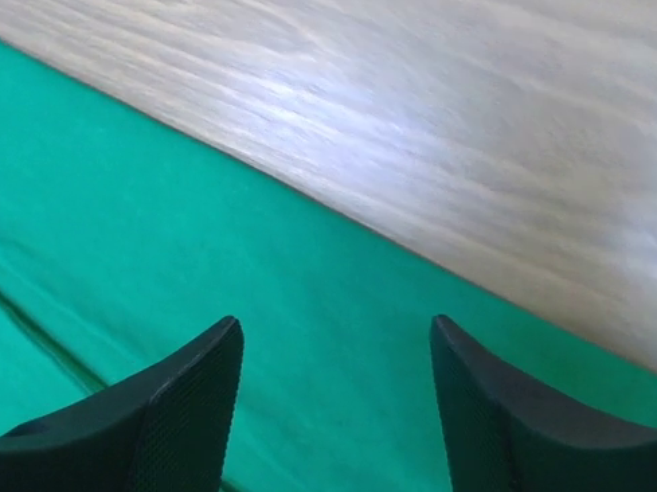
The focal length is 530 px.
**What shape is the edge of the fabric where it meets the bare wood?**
A nearly straight line

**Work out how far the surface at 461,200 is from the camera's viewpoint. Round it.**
Looks like 19 cm.

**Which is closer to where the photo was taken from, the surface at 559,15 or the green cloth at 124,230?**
The surface at 559,15.

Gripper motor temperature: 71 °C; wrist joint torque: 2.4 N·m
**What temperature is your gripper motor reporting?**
71 °C

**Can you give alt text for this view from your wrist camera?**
Two dark gripper fingers are over green fabric spread on a pale wooden surface.

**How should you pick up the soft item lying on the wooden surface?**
Pinch a fold or an edge of it gently between your fingers and lift slowly.

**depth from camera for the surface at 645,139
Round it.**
That's 16 cm.

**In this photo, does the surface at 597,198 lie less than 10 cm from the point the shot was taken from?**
No.

